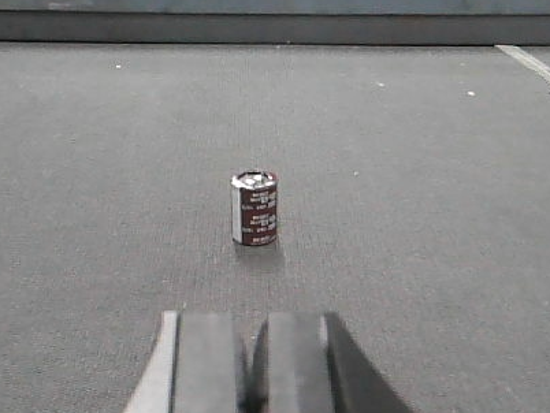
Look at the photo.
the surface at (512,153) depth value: 22.9in
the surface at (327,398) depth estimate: 3.6in
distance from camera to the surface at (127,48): 34.4in
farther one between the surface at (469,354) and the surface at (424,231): the surface at (424,231)
